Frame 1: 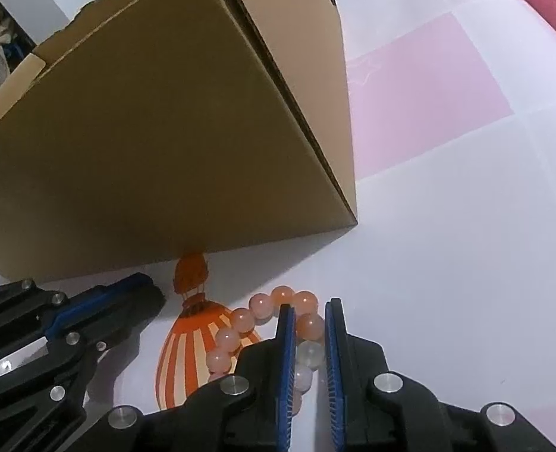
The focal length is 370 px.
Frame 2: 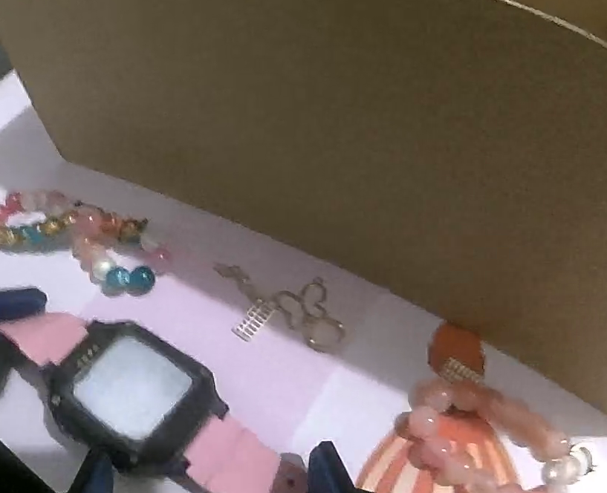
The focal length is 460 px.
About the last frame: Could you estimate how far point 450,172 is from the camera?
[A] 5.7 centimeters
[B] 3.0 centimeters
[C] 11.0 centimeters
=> C
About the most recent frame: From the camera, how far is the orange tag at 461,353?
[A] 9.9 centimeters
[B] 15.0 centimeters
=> B
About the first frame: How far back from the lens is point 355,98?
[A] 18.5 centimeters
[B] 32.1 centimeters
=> A
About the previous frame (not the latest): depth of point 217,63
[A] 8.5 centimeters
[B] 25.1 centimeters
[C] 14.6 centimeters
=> A
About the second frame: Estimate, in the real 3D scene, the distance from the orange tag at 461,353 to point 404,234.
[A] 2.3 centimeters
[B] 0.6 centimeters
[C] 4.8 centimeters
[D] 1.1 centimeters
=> C
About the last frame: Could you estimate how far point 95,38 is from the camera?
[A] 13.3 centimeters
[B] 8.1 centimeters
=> A
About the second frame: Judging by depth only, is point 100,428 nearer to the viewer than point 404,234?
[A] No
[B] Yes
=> B
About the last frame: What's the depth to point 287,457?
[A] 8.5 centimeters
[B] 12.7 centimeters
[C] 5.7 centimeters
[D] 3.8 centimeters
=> B
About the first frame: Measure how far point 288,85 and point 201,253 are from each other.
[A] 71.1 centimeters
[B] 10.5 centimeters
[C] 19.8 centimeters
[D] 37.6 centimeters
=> B
